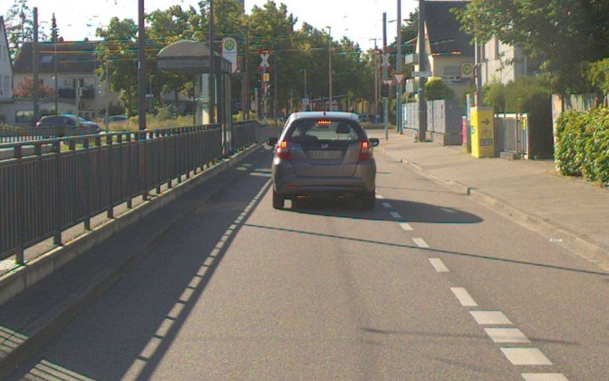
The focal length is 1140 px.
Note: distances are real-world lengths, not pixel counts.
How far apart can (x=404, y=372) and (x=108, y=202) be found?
289 inches

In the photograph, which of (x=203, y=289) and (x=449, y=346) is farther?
(x=203, y=289)

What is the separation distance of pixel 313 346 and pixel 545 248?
6.12 metres

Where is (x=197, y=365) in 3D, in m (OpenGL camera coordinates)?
(-0.65, -1.00, -7.01)

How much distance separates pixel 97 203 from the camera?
12.7 metres

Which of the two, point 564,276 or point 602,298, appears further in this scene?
point 564,276

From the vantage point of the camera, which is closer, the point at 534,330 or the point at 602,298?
the point at 534,330

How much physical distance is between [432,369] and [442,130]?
43344 millimetres

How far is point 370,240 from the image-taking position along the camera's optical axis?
13677 millimetres

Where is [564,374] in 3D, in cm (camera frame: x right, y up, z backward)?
(152, -102, -670)

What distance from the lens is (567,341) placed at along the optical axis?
7694mm

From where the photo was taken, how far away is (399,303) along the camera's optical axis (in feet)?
30.5

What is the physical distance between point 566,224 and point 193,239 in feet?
15.7

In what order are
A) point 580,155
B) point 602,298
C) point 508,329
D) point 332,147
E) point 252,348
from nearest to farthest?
point 252,348 → point 508,329 → point 602,298 → point 332,147 → point 580,155

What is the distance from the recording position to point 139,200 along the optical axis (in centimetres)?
1661

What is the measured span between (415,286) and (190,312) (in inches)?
87.5

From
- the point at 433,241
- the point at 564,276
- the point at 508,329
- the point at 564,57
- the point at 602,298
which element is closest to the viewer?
the point at 508,329

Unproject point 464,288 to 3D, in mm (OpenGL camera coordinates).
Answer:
(1411, -814, -10055)

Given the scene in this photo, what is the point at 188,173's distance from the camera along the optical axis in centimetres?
2164

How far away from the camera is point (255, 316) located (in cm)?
871

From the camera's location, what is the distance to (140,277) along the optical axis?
1067 centimetres

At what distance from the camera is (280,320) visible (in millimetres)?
8541

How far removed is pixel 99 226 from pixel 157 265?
1670 mm
